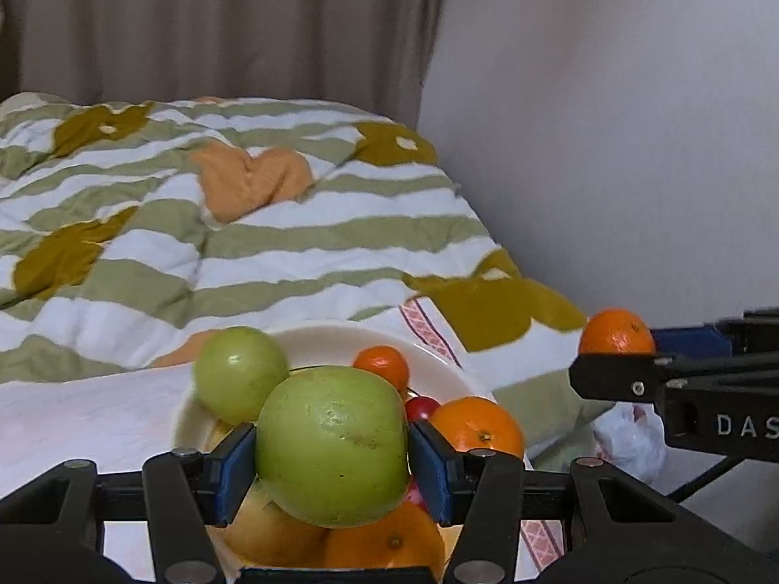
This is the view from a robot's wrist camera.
1. A sideways reach starts at the green apple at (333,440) and ends at the orange at (471,422). Which image direction is that, right or left?
right
2. To push the orange at (471,422) away from the green apple, should I put my hand on the left or right side of the orange at (471,422), as seen from the camera?
left
3. If you ran a tape measure from the lens to each object, which of the green apple or the orange at (471,422) would give the smaller reading?
the green apple
